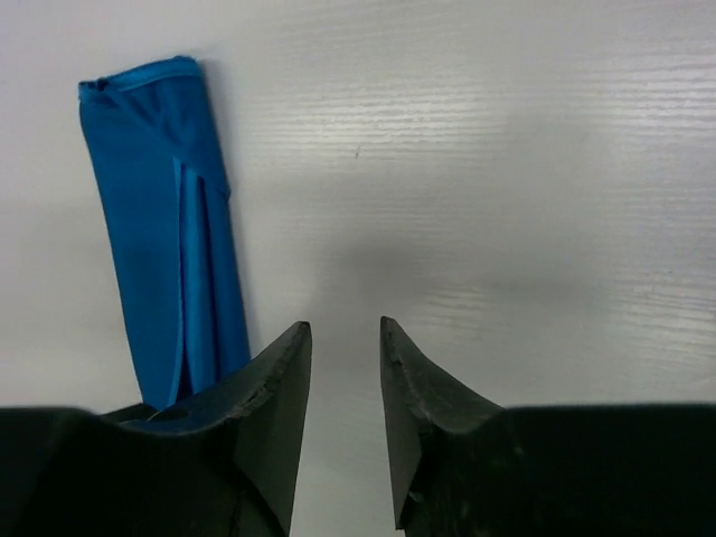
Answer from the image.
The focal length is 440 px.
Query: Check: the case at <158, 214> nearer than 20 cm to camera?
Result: No
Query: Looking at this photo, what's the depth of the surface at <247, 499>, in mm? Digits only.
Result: 67
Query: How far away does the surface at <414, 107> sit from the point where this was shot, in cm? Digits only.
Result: 19.0
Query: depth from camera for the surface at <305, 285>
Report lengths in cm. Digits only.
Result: 23.7
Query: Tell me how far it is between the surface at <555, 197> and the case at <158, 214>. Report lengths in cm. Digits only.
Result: 20.0
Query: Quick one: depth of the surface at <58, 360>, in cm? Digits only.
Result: 35.4
